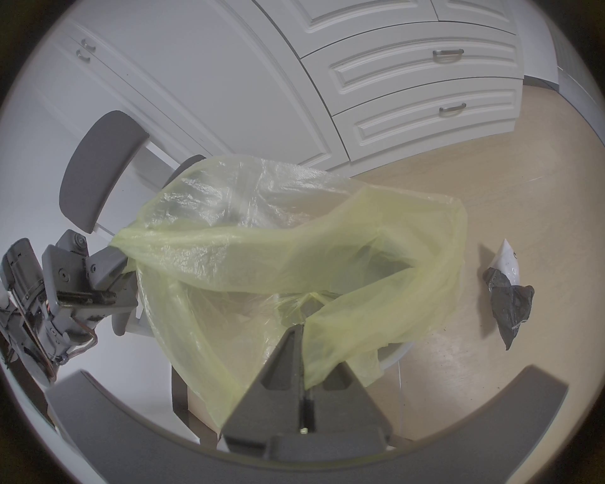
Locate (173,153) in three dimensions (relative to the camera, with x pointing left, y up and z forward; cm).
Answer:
(46.6, 32.2, 44.6)

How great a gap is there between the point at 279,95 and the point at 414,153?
20.08 inches

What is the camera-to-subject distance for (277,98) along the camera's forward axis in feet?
1.147

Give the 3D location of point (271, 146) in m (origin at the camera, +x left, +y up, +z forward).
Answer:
(0.103, 0.316, 0.488)

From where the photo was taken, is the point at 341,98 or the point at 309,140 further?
the point at 309,140

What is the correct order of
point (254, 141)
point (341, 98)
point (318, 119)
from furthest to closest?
point (254, 141) → point (318, 119) → point (341, 98)

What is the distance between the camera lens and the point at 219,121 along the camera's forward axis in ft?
1.275

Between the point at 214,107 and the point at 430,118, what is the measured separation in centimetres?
66.5

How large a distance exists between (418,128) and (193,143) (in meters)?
0.753

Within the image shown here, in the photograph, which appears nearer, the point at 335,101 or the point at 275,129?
the point at 335,101

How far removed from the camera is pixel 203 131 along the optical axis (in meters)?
0.407

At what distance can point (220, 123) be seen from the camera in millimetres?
396

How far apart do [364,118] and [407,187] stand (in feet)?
0.855

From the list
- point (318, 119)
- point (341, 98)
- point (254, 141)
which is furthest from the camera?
point (254, 141)

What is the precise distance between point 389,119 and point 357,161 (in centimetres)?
18.5

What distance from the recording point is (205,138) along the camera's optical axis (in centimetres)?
42.9

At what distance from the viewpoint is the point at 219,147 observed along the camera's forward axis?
46.7 cm

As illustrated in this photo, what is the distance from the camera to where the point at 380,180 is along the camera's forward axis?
541 mm

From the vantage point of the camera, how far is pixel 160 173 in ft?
1.668

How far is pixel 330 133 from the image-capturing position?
44.8 centimetres

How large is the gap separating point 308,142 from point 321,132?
52mm

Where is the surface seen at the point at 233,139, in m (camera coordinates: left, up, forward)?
(0.222, 0.332, 0.450)

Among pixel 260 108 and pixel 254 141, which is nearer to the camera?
pixel 260 108
